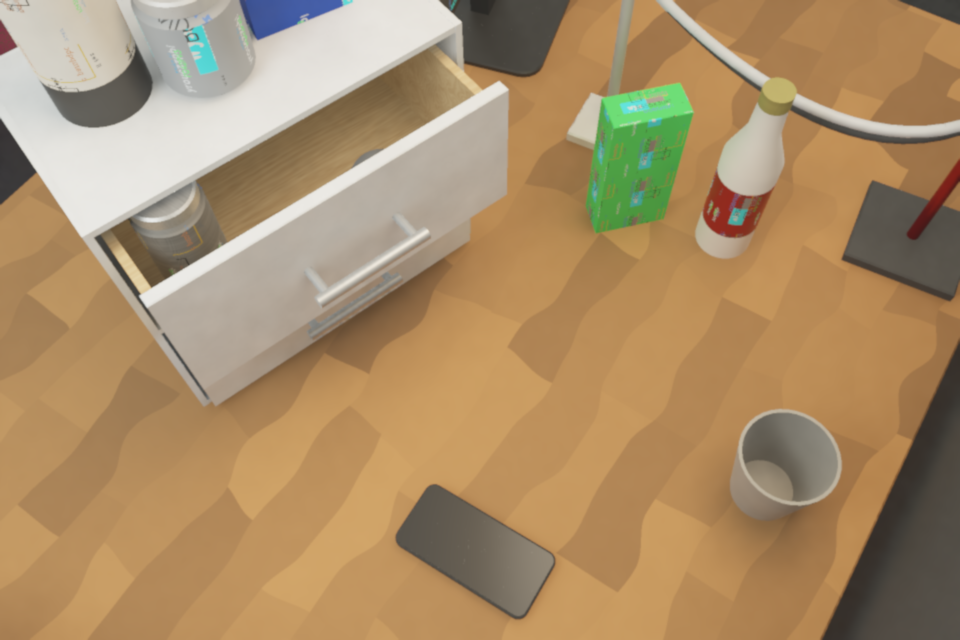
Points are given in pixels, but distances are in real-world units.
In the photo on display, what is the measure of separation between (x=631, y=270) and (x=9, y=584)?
0.688m

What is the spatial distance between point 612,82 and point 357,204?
0.424m

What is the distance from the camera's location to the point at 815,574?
0.825m

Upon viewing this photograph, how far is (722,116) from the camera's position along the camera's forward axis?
108.7 centimetres

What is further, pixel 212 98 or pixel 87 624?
pixel 87 624

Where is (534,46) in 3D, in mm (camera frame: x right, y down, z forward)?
(69, -345, 1134)

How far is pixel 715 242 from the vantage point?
97.1 cm

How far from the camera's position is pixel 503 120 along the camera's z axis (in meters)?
0.747

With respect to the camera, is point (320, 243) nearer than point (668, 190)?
Yes

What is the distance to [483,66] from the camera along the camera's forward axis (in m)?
1.125

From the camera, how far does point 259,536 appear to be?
0.850 meters

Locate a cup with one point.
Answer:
(783,464)

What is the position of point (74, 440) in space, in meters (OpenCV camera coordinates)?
(-0.405, 0.120, 0.900)

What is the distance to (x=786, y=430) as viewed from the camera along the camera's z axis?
826 millimetres

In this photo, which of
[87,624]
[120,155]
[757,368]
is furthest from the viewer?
[757,368]

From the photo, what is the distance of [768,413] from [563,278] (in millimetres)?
276

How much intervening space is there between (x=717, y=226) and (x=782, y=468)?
25.8cm

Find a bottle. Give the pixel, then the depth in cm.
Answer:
(746, 175), 86.8 cm

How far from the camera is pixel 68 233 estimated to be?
3.347ft
